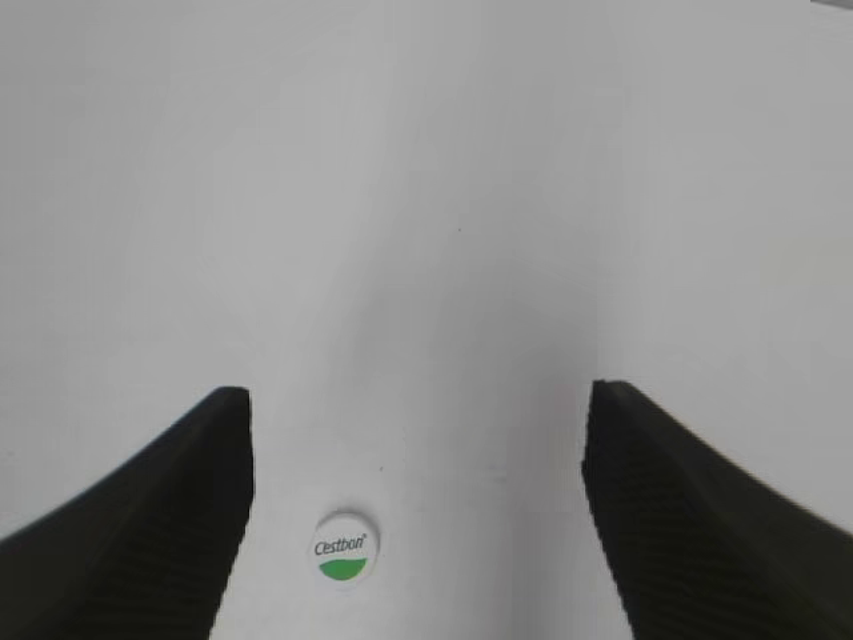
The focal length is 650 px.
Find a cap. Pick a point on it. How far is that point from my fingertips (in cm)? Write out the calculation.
Where the fingertips would meet: pixel (423, 433), depth ≈ 12.1 cm
Cap: pixel (344, 544), depth ≈ 30.0 cm
Forward = object depth - fingertip depth = 30.0 - 12.1 = 17.9 cm
Right of the fingertips ≈ -3.8 cm
Down from the fingertips ≈ 8.8 cm
Total distance = sqrt(forward^2 + right^2 + down^2) = sqrt(17.9^2 + (-3.8)^2 + 8.8^2) = 20.3 cm
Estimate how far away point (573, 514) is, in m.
0.310
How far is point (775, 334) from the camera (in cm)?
33.5
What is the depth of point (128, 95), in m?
0.342
